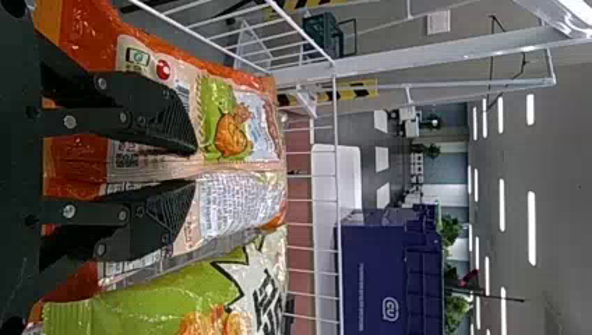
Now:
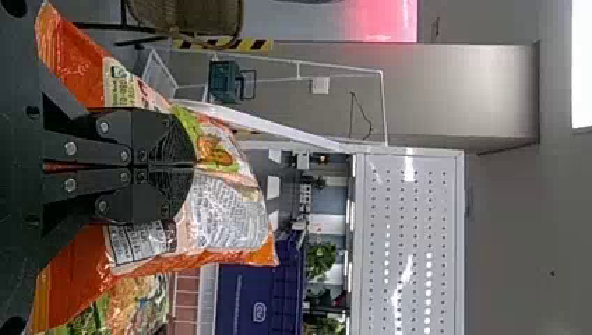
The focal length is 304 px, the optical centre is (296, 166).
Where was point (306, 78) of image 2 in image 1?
[419, 16]
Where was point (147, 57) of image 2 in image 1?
[238, 32]
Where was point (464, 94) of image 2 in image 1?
out of view
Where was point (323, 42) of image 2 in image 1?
out of view
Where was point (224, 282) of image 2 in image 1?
[342, 270]
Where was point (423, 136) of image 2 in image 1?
out of view
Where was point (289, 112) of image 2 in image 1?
hidden
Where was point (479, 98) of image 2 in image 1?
out of view
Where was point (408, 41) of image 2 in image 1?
out of view
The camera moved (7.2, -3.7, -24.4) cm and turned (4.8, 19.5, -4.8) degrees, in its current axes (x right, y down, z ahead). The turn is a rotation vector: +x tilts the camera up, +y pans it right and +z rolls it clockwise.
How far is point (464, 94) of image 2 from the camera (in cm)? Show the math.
Same point in image 1: out of view, so can't triangulate
Estimated depth ≈ 215.8 cm
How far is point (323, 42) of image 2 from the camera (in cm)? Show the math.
Same point in image 1: out of view, so can't triangulate
Estimated depth ≈ 230.1 cm
